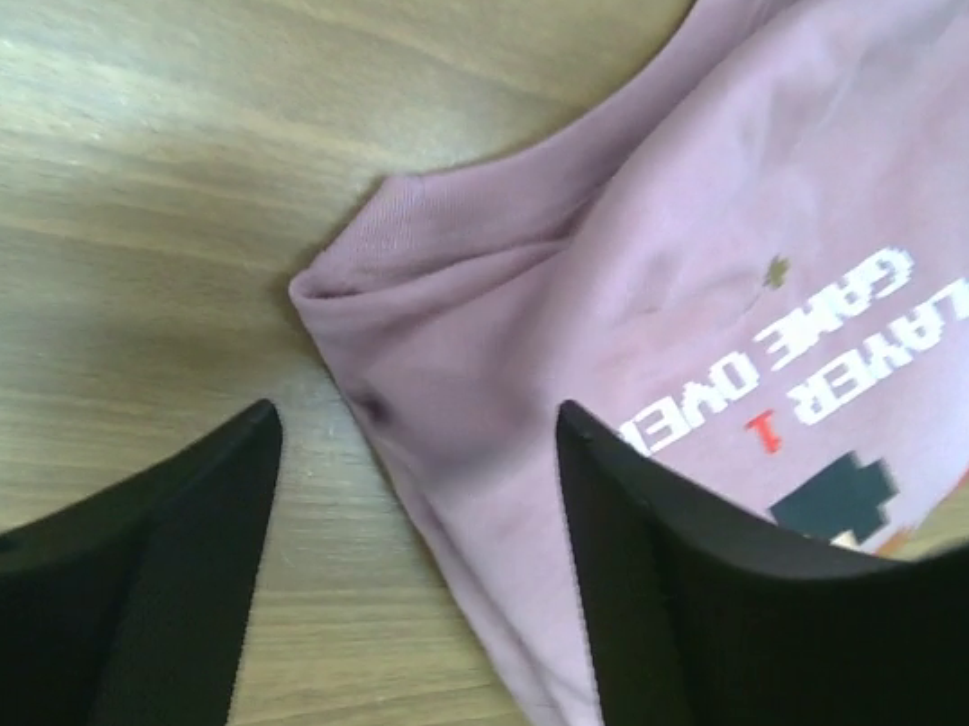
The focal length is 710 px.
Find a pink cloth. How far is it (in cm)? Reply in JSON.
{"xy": [753, 258], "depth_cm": 21.3}
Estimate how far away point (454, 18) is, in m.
0.19
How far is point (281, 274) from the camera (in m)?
0.19
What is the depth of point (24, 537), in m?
0.08
